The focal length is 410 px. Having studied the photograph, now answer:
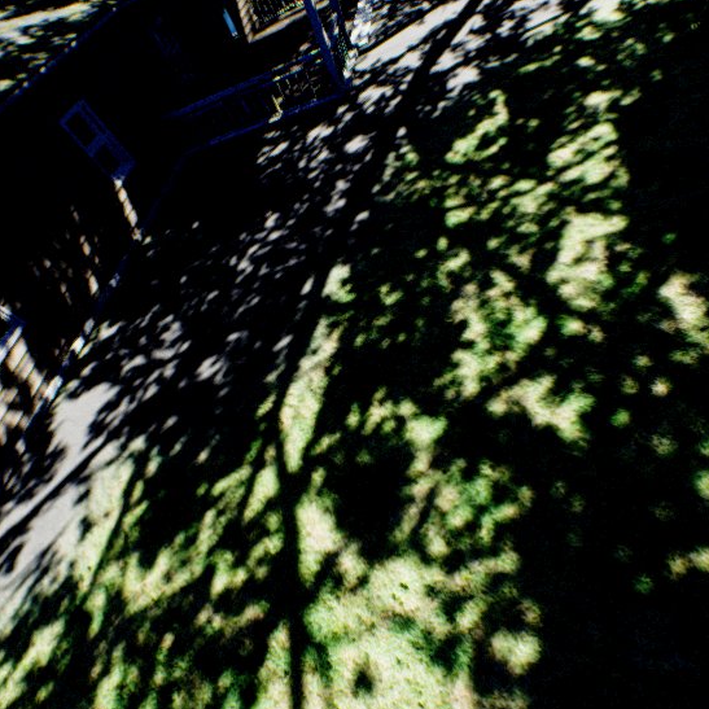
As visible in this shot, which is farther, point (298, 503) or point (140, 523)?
point (140, 523)

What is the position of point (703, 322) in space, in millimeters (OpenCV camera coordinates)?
(3475, -330, 4198)

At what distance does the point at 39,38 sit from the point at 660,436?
11.2 meters

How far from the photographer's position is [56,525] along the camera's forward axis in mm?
5763

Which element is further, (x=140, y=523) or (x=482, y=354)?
(x=140, y=523)

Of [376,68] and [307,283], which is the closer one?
[307,283]

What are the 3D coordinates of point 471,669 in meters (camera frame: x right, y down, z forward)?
(0.92, 2.48, 3.36)

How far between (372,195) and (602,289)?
14.0 ft

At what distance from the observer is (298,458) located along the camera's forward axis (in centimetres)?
498

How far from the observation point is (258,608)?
4.19m

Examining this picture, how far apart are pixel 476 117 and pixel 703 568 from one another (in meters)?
7.54

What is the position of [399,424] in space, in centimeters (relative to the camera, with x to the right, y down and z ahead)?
(51, 79, 476)

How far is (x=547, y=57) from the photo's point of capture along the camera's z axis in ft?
26.1

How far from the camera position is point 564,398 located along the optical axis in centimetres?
426

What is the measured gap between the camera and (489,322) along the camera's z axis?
16.7ft

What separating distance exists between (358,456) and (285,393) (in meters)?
1.47

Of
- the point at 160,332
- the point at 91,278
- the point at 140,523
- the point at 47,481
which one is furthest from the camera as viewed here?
the point at 91,278

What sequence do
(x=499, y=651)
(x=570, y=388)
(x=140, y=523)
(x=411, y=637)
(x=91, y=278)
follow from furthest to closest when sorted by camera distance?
1. (x=91, y=278)
2. (x=140, y=523)
3. (x=570, y=388)
4. (x=411, y=637)
5. (x=499, y=651)

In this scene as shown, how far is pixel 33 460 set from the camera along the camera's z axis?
672 cm

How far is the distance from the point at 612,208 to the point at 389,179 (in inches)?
146

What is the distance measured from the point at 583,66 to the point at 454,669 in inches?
364

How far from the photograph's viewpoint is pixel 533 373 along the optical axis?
4.52m

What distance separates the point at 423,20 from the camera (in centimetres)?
1134
